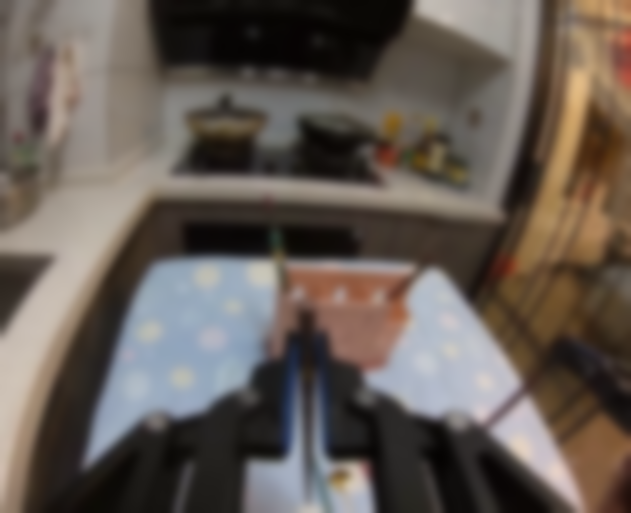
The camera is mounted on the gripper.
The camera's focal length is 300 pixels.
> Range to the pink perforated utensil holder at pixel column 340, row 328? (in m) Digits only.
0.365
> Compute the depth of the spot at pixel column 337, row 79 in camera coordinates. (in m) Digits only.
1.157
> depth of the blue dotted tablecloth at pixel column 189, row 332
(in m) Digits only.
0.428
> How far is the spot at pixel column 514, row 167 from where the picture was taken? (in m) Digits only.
1.016
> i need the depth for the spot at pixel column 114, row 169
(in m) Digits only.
0.717
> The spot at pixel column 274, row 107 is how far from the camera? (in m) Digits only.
1.241
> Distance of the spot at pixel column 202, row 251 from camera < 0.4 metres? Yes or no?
No
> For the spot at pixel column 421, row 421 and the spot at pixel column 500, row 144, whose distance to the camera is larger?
spot at pixel column 500, row 144
